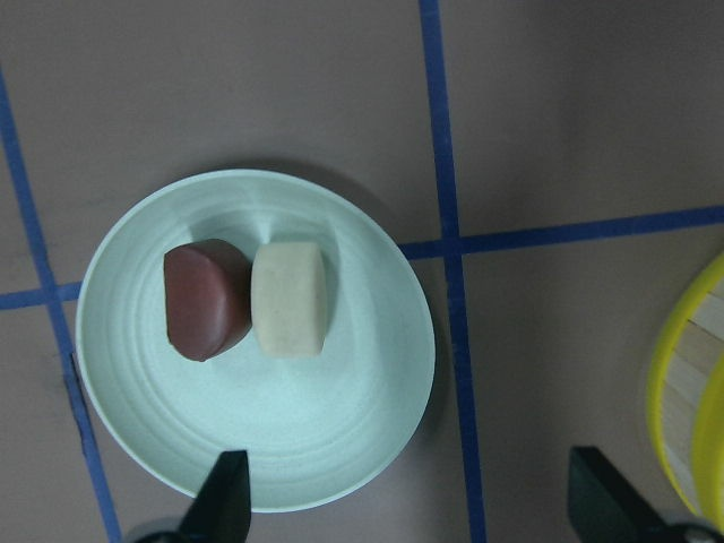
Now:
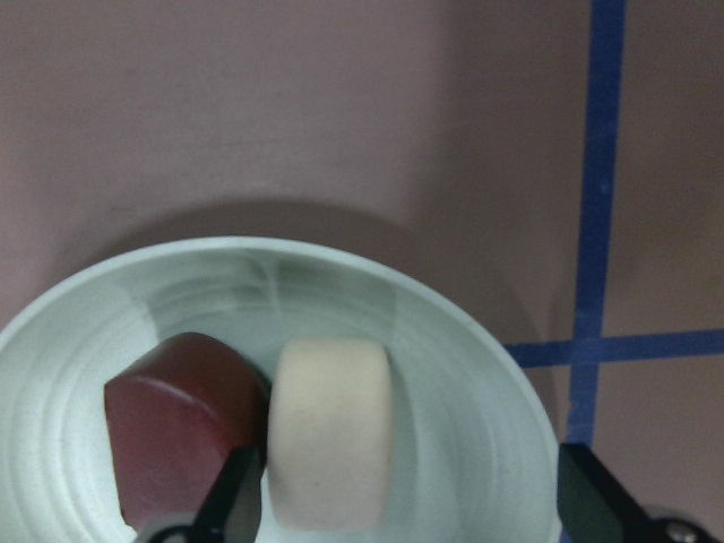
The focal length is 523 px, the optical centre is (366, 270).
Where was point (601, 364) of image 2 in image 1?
[462, 255]
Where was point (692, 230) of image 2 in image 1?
[503, 165]
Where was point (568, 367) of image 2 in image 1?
[442, 257]
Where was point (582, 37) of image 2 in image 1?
[419, 59]
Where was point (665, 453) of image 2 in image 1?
[515, 317]
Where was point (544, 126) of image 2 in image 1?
[406, 109]
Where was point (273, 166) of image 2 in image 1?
[256, 140]
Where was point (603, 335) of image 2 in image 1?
[460, 235]
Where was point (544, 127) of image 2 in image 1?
[406, 109]
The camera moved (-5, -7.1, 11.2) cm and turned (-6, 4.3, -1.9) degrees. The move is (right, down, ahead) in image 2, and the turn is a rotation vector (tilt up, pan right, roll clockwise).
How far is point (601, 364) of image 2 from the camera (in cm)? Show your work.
In image 1: (462, 255)
Lens distortion: small
With the camera's turn undone = (462, 255) rotated by (6, -4.3, 1.9) degrees = (424, 203)
Disparity in x = 424 - 601 = -177 px
Pixels from centre = 424 - 366 = 58 px
Depth = (focal length * move right - pixels from centre * move ahead) / disparity = (523 * (-5) - 58 * 11.2) / (-177) = (-2615 - 649.6) / (-177) = -3264.6 / (-177) = 18.4 cm
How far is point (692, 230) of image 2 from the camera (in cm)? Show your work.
In image 1: (503, 165)
Lens distortion: small
With the camera's turn undone = (503, 165) rotated by (6, -4.3, 1.9) degrees = (469, 113)
Disparity in x = 469 - 692 = -223 px
Pixels from centre = 469 - 366 = 103 px
Depth = (focal length * move right - pixels from centre * move ahead) / disparity = (523 * (-5) - 103 * 11.2) / (-223) = (-2615 - 1153.6) / (-223) = -3768.6 / (-223) = 16.9 cm
